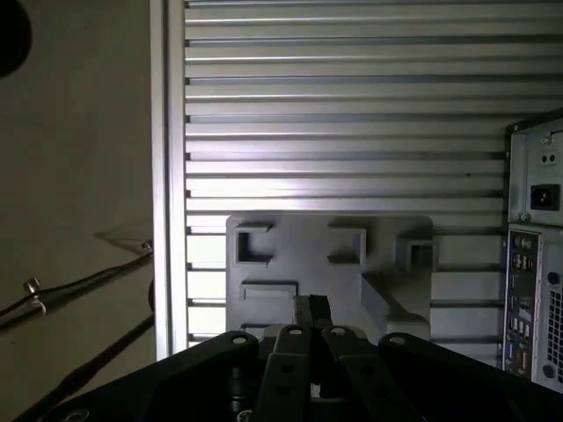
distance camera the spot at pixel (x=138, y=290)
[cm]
119.0 cm

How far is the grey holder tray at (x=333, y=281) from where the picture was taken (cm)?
36.6 cm

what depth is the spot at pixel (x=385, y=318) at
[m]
0.239 m

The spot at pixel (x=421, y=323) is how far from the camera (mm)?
228 mm

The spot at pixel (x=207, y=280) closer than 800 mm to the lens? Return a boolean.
true

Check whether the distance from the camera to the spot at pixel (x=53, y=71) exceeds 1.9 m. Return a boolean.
false

